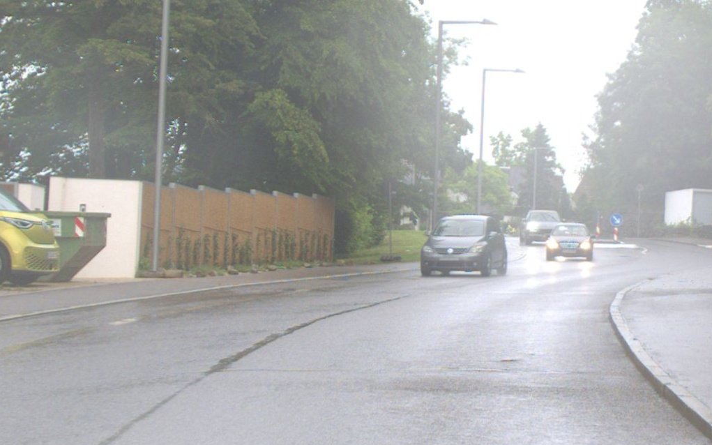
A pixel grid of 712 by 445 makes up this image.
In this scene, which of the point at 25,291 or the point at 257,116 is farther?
the point at 257,116

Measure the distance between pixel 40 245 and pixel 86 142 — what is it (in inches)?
1295

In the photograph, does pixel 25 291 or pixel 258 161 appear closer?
pixel 25 291

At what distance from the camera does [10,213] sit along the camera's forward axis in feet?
128

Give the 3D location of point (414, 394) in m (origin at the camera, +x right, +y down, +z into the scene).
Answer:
(0.46, 1.33, 18.59)

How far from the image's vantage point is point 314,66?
214 feet

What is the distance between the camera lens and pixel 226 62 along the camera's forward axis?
66.3m

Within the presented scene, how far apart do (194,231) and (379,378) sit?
104 ft

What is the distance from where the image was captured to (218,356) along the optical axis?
2265 cm

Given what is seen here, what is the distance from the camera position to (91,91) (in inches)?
2722

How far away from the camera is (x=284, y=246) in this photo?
60006 millimetres

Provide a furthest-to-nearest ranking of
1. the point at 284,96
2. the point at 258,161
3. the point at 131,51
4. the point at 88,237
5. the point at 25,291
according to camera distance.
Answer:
the point at 258,161 → the point at 284,96 → the point at 131,51 → the point at 88,237 → the point at 25,291

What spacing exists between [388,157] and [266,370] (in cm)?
5257

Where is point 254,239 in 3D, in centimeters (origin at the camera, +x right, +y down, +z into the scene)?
(-241, 40, 5679)

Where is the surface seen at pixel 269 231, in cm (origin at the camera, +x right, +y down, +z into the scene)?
(-211, 24, 5812)

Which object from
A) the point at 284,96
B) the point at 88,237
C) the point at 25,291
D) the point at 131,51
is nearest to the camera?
the point at 25,291

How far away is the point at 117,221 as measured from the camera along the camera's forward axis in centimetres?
4285

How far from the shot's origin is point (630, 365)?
2248cm

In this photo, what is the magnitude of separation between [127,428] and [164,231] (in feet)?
111

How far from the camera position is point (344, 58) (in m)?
65.1

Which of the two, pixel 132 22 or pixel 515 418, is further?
pixel 132 22

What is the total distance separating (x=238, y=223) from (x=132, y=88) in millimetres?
13303

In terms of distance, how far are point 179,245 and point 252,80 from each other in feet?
36.6
